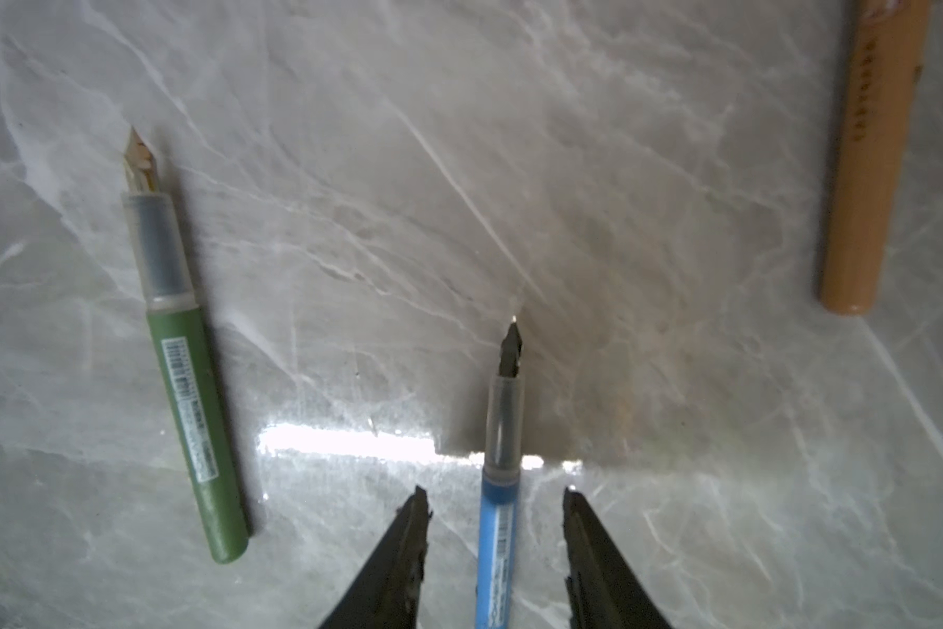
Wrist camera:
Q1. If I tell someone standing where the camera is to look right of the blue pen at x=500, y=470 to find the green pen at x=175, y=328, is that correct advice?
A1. No.

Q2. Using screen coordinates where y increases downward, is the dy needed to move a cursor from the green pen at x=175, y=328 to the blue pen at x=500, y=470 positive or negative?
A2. Positive.

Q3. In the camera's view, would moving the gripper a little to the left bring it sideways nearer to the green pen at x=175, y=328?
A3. Yes.

